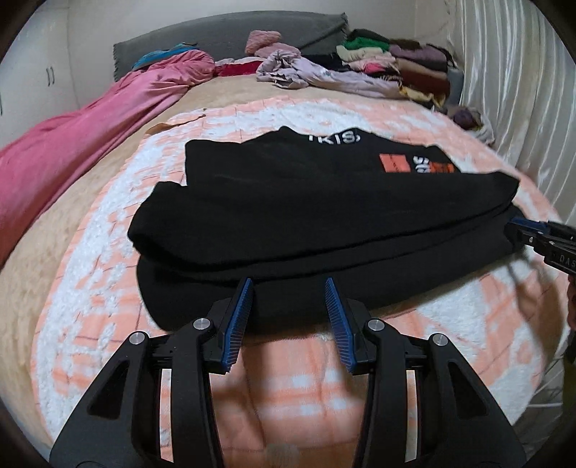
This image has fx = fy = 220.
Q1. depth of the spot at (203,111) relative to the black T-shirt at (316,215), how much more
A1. 353 millimeters

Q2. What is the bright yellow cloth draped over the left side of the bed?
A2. The cloth draped over the left side of the bed is pink, not yellow.

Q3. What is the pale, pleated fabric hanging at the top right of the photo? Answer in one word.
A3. Curtain

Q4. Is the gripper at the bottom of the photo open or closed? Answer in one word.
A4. Open

